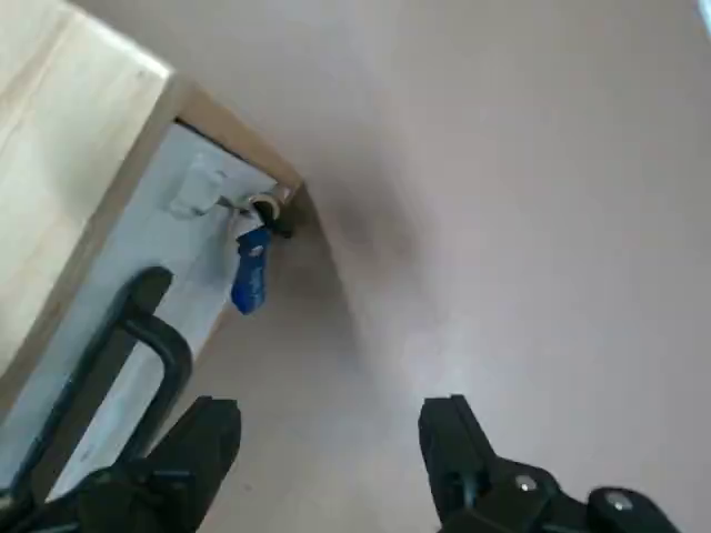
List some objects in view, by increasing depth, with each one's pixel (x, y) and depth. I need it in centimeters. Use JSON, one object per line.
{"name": "wooden cabinet", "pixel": [99, 134], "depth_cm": 12.2}
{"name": "white adhesive hook", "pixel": [200, 190], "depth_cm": 16.5}

